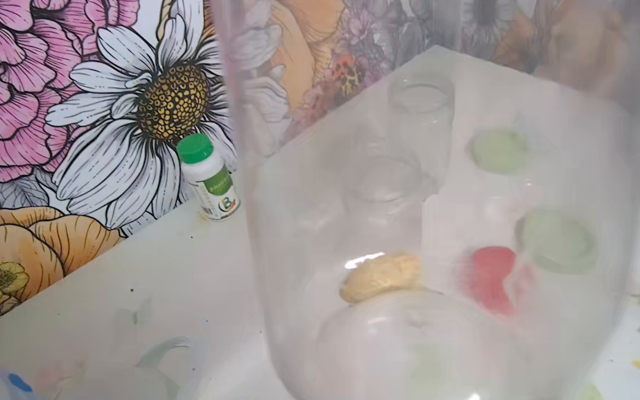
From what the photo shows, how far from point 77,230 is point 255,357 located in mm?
290

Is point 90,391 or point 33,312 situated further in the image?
point 33,312

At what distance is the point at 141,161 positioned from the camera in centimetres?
51.3

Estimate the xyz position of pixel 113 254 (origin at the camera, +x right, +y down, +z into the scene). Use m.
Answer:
(-0.268, 0.069, 0.512)

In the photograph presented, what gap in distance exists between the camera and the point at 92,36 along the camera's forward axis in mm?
429

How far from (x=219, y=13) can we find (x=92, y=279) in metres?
0.34

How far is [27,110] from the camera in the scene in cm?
41.9

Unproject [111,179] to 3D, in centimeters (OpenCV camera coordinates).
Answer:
(-25.9, -2.2, 49.7)

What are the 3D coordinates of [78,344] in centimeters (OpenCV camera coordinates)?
(-26.0, 14.9, 42.2)

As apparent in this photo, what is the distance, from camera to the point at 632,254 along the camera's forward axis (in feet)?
1.20

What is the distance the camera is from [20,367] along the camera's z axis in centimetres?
41.0

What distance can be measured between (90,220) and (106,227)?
0.84 inches

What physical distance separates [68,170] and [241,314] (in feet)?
0.84

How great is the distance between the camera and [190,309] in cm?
42.9

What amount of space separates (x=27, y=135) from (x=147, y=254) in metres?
0.17

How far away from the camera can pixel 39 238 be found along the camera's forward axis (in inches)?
18.61

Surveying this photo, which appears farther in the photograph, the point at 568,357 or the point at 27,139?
the point at 27,139

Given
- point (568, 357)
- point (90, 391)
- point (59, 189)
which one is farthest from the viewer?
point (59, 189)

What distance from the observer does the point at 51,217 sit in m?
0.47

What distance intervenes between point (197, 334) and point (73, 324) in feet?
0.50

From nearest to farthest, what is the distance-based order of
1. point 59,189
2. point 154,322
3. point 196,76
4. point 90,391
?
1. point 90,391
2. point 154,322
3. point 59,189
4. point 196,76

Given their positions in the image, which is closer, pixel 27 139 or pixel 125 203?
pixel 27 139

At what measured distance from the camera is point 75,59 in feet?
1.41
